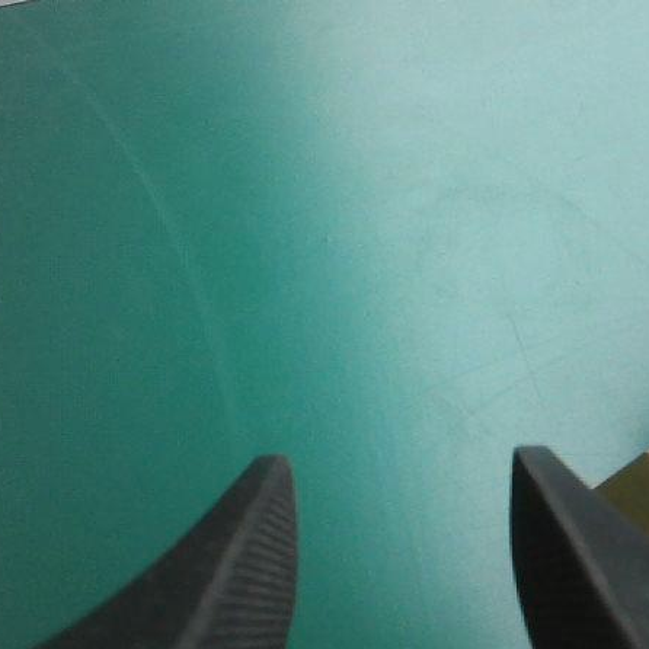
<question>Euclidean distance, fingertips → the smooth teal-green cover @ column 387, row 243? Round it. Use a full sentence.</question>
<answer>The distance from the fingertips to the smooth teal-green cover is 29 cm.</answer>
